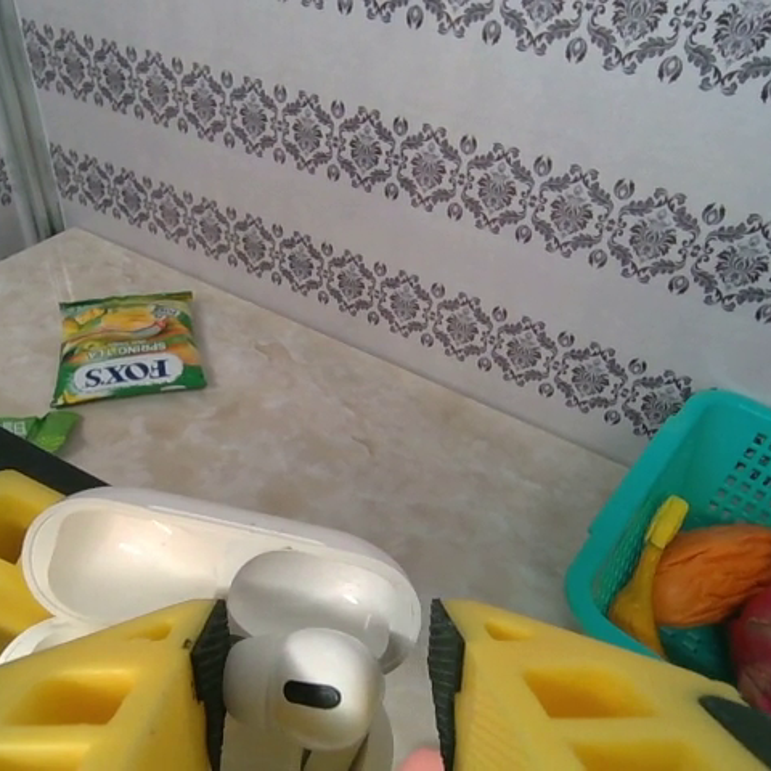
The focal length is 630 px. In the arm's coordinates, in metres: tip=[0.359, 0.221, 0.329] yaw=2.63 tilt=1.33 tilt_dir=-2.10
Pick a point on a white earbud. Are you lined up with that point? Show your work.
White earbud: pixel (310, 683)
Where the gripper would land, going straight down: (330, 630)
Error right in the picture ≈ -0.003 m
Error up in the picture ≈ -0.011 m
Picture right, in the arm's axes = (cos(yaw), sin(yaw)) = (cos(2.63), sin(2.63)) = (-0.872, 0.490)
Picture up, in the arm's axes = (-sin(yaw), cos(yaw)) = (-0.490, -0.872)
Move = error right × picture right + error up × picture up = -0.003 × (-0.872, 0.490) + (-0.011) × (-0.490, -0.872) = (0.008, 0.008) m
Target = tip + move = (0.359, 0.221) + (0.008, 0.008) = (0.367, 0.229) m
Length of the move = √(0.008² + 0.008²) = 0.011 m
Lined up (within 0.02 m)? 0.011 < 0.02, so yes
